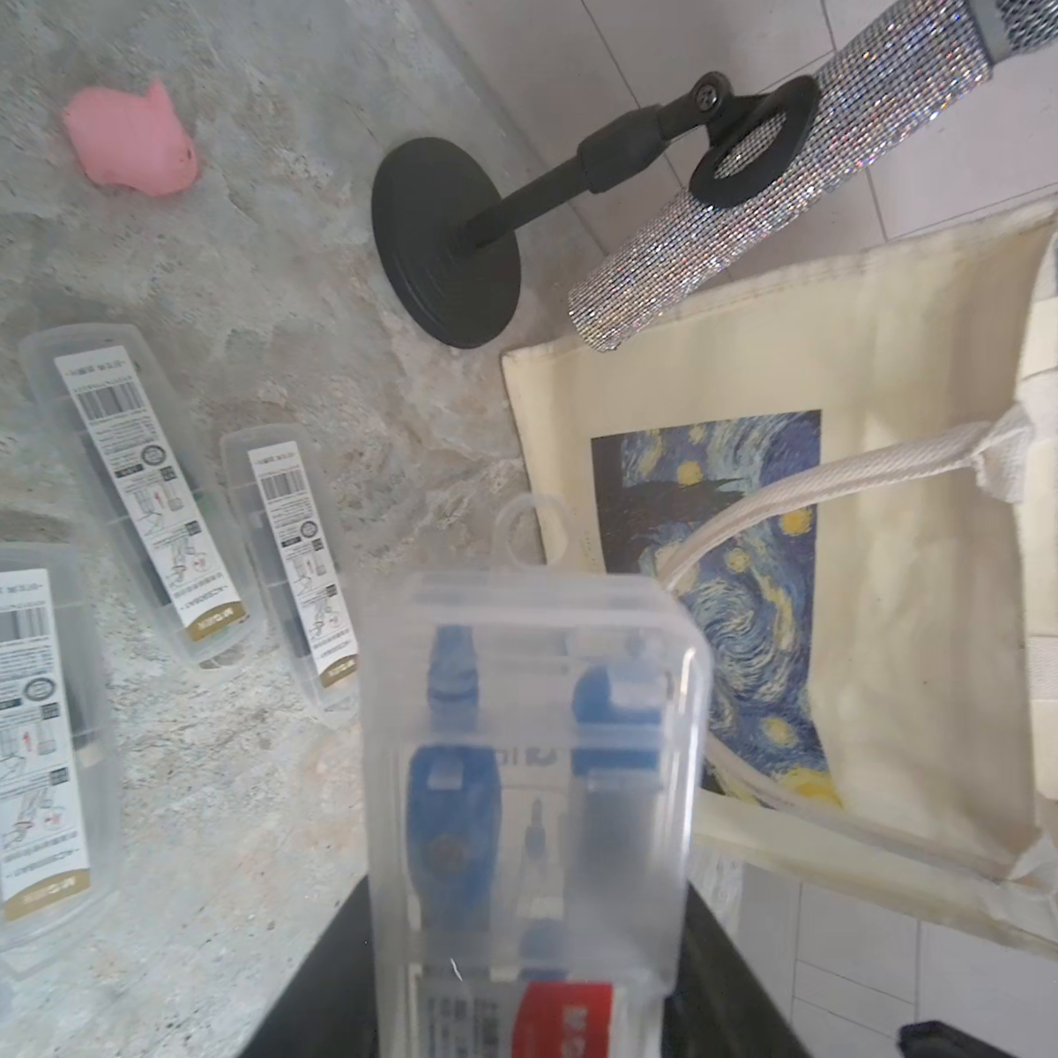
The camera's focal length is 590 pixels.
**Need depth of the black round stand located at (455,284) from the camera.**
I'd say 14.1 inches.

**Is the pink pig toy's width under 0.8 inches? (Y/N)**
N

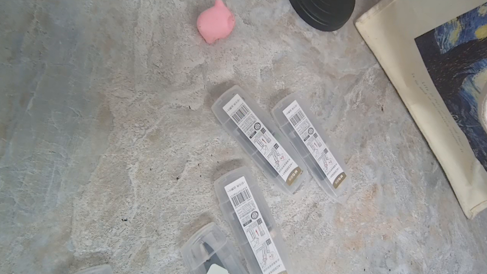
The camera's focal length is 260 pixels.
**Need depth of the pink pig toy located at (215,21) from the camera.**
I'd say 10.9 inches.

